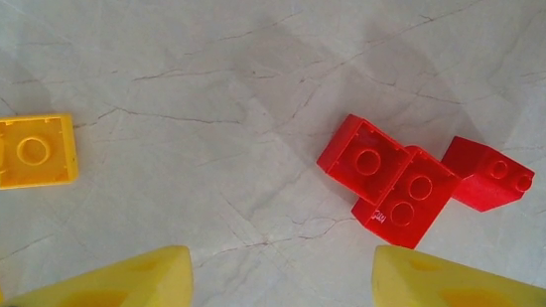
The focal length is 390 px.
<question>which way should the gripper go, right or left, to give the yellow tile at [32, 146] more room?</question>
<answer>Right</answer>
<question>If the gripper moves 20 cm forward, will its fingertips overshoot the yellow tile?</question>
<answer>Yes</answer>
